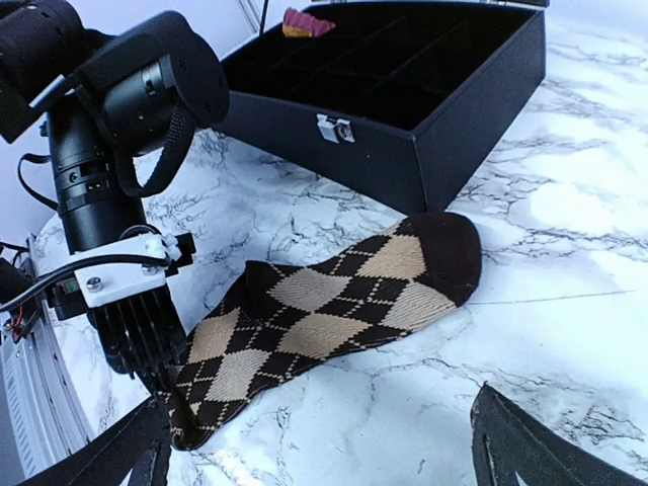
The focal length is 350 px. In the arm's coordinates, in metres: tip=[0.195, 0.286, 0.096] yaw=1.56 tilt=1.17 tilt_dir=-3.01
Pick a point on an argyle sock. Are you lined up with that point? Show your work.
Argyle sock: pixel (285, 319)
Going straight down, the gripper lands at: (376, 445)
Gap right in the picture ~ -0.051 m
Gap up in the picture ~ 0.082 m
Picture right, in the arm's axes = (cos(yaw), sin(yaw)) = (cos(1.56), sin(1.56)) = (0.011, 1.000)
Picture up, in the arm's axes = (-sin(yaw), cos(yaw)) = (-1.000, 0.011)
Move = gap right * picture right + gap up * picture up = -0.051 * (0.011, 1.000) + 0.082 * (-1.000, 0.011) = (-0.083, -0.050) m
New position = tip + move = (0.195, 0.286) + (-0.083, -0.050) = (0.112, 0.236) m
Distance to move = sqrt((-0.083)**2 + (-0.050)**2) = 0.097 m
Lined up (within 0.02 m)? 0.097 >= 0.02, so no
